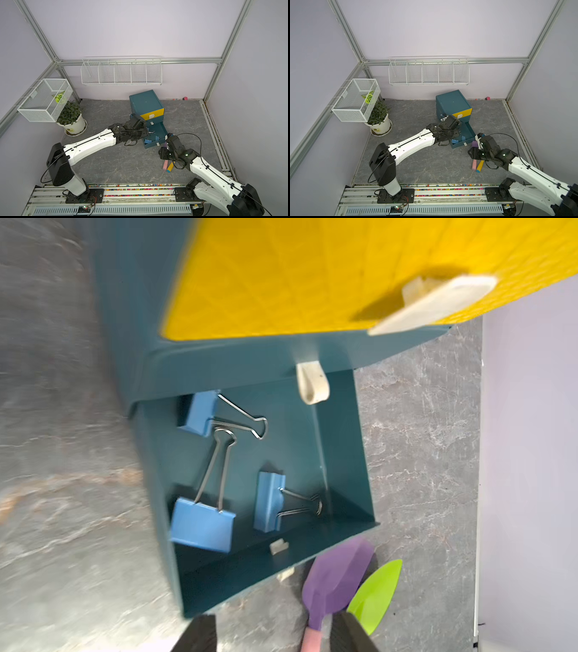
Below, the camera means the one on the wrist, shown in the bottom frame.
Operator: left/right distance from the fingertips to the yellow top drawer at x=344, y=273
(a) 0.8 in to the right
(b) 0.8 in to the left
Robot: (a)
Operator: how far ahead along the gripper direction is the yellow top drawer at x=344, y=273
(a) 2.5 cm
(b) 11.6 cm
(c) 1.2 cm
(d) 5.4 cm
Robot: (a)
